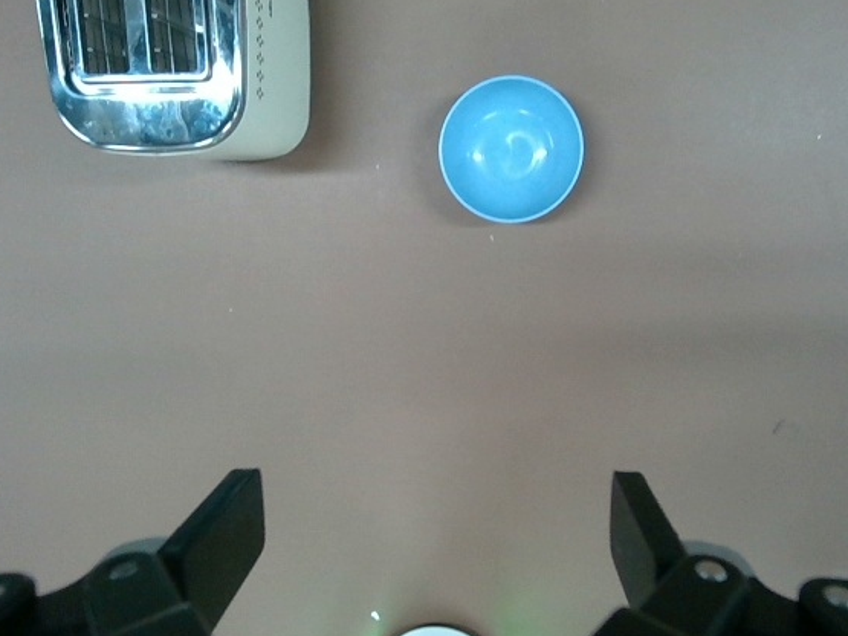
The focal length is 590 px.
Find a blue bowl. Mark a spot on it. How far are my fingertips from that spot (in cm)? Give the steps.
Where the fingertips would meet: pixel (436, 507), depth ≈ 16.4 cm
Blue bowl: pixel (511, 142), depth ≈ 58.4 cm
Forward = object depth - fingertip depth = 58.4 - 16.4 = 42.0 cm
Right of the fingertips ≈ 4.7 cm
Down from the fingertips ≈ -20.0 cm
Total distance = sqrt(forward^2 + right^2 + down^2) = sqrt(42.0^2 + 4.7^2 + (-20.0)^2) = 46.8 cm
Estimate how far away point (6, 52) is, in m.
0.61
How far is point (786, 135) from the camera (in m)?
0.59
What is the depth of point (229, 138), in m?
0.46
